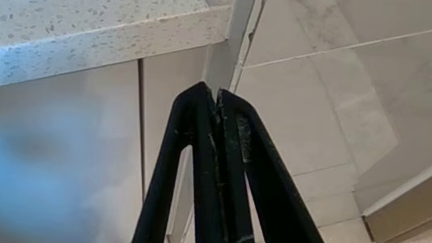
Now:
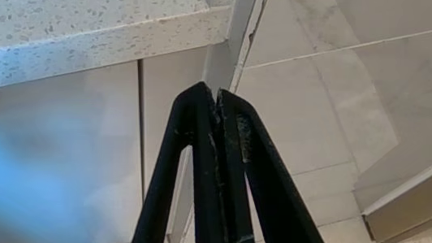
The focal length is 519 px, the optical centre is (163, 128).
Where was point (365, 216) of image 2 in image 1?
[364, 217]
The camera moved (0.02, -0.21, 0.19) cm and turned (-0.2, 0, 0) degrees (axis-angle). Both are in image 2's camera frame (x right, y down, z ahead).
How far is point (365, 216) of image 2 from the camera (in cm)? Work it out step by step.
Same point in image 1: (364, 217)
Lens distortion: small
Without the rotation = (364, 217) rotated by (0.2, 0, 0) degrees = (364, 215)
Parallax in x = 364 - 365 = -1 px, too small to triangulate
Depth by eye: about 103.0 cm
